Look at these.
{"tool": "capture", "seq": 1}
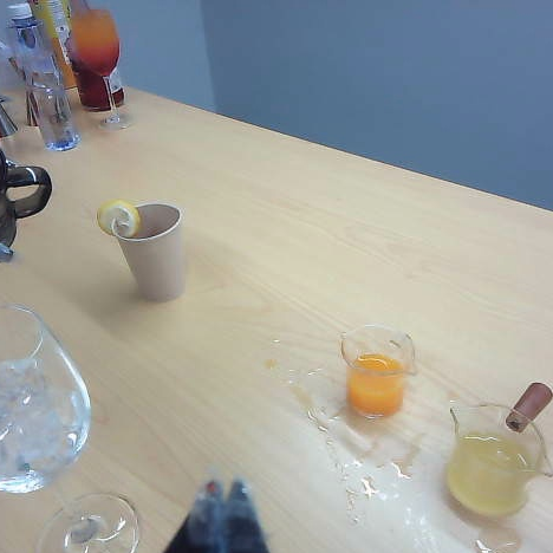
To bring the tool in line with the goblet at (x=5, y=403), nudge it left.
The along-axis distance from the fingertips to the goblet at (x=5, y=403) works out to 5.9 inches.
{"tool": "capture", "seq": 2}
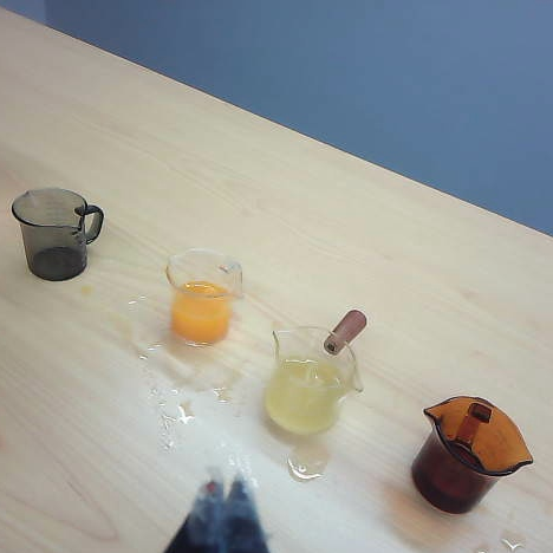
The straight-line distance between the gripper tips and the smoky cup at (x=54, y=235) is 15.8 inches.
